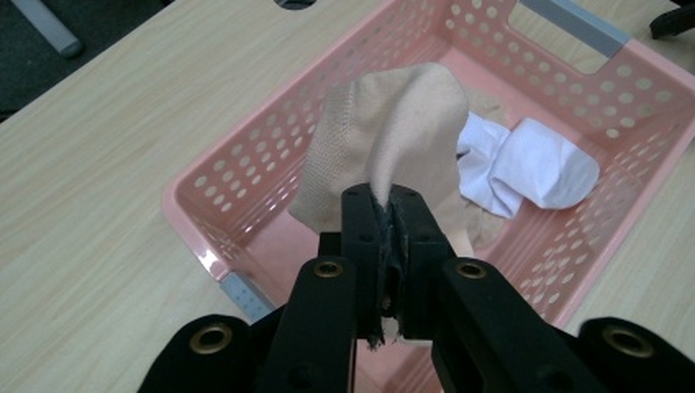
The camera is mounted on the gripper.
Operator: What's the camera's distance to the surface at (241,40)?
1: 1626 mm 2: 347 mm 3: 751 mm
Robot: 2: 347 mm
Operator: Give me the depth of the white sock at pixel (528,164).
1: 288 mm 2: 133 mm 3: 61 mm 4: 28 mm
Robot: 1: 288 mm
Operator: Work out how far the surface at (541,144) is from the camera's viewpoint.
1: 295 mm 2: 166 mm 3: 934 mm 4: 525 mm
Robot: 1: 295 mm
Operator: What's the depth of the surface at (425,36) in this frame?
1: 335 mm 2: 152 mm
Robot: 1: 335 mm
Operator: Camera distance of the surface at (28,266)?
1: 1095 mm 2: 546 mm 3: 272 mm
Robot: 3: 272 mm
Operator: What depth would a depth sensor at the camera report for the surface at (104,220)?
1: 285 mm 2: 429 mm
Robot: 1: 285 mm
Operator: I'd like to know the distance between the white sock at pixel (528,164) and the surface at (541,144).
1: 13 mm 2: 24 mm
Robot: 2: 24 mm
